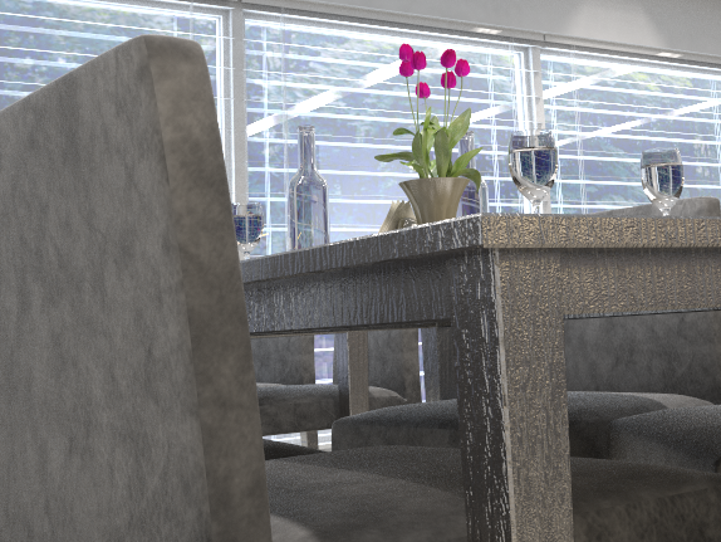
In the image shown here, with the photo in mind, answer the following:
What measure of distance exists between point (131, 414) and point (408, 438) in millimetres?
936

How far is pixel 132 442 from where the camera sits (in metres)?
0.73

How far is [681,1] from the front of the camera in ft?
20.9

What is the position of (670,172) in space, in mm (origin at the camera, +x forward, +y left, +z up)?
(1306, -371, 116)

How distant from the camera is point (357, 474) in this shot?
89 centimetres

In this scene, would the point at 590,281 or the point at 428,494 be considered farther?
the point at 428,494

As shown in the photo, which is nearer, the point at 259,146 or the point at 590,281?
the point at 590,281

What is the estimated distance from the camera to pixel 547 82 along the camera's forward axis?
601cm

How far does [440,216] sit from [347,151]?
13.4ft

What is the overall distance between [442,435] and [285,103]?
12.5ft

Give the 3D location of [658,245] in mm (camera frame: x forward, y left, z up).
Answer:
(694, -188, 15)

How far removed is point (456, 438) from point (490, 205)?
428 centimetres

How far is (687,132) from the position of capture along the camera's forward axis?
21.4 feet

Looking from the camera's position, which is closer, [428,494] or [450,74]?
[428,494]

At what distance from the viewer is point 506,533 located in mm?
660

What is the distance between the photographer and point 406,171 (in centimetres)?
550

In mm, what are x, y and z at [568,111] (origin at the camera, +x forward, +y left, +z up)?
(6070, -1156, 881)

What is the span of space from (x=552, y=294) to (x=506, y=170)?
5.21 metres

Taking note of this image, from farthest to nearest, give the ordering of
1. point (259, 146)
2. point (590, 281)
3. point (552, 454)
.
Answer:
point (259, 146)
point (590, 281)
point (552, 454)

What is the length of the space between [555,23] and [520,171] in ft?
16.2

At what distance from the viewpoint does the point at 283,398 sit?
7.80ft

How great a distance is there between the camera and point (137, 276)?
713 millimetres

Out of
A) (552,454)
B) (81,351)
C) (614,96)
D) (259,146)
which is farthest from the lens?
(614,96)
